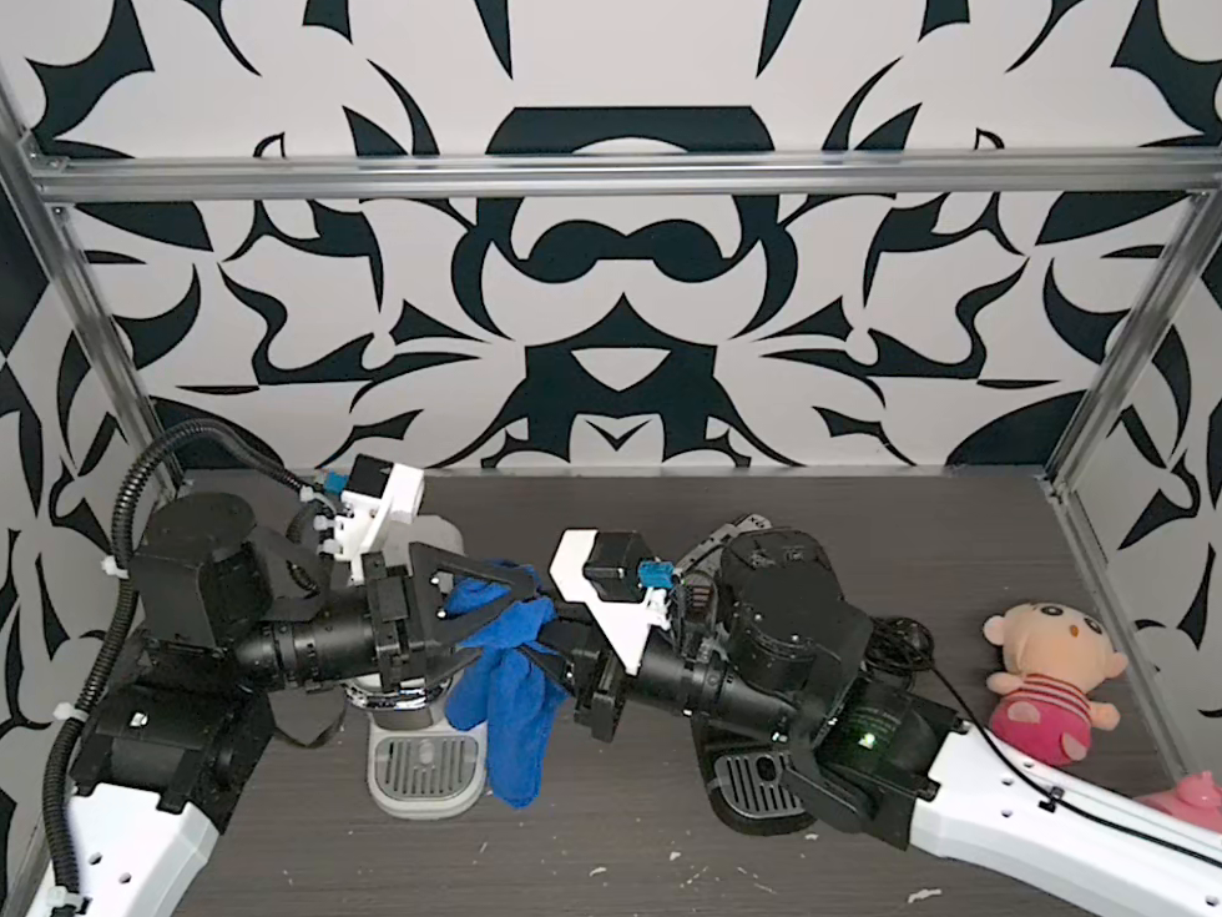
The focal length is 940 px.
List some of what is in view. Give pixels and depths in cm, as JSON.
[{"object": "black coiled power cable", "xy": [897, 648], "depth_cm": 102.5}]
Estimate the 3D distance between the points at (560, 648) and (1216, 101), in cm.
86.7
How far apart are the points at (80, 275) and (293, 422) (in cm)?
28.3
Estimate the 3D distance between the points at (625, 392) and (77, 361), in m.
0.633
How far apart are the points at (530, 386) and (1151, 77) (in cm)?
69.2
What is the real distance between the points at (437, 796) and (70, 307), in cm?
66.2
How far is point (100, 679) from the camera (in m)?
0.518
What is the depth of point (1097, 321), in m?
1.091
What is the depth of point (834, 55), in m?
0.870
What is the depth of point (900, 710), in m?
0.540
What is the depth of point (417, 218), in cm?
99.0
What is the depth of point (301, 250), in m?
1.014
